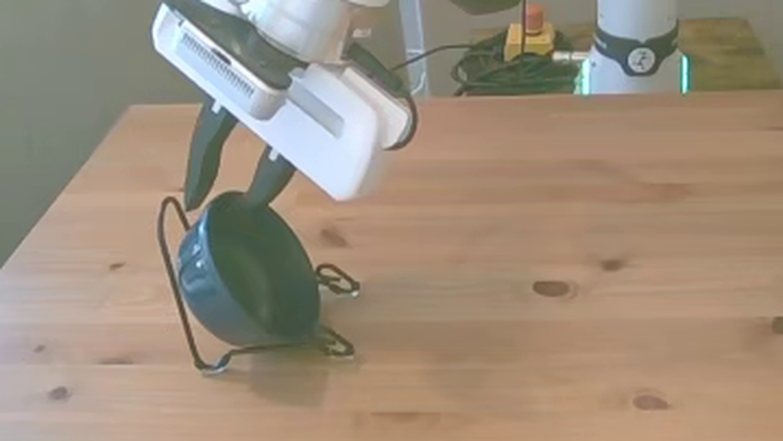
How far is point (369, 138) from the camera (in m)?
0.56
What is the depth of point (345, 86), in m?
0.56
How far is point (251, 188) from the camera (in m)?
0.62
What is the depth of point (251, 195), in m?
0.62
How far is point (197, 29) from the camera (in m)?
0.60
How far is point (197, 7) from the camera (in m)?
0.60
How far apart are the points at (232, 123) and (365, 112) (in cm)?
13.3
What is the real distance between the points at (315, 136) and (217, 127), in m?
0.09
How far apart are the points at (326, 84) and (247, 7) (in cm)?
6.9
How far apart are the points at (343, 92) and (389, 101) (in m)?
0.03
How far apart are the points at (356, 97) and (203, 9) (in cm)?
13.6
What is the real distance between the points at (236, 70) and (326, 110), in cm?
7.5
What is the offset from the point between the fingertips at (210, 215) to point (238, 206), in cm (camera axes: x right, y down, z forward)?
3.0, -0.8, -2.8
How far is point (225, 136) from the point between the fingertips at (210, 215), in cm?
6.4
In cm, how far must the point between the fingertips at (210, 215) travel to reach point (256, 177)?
6.7
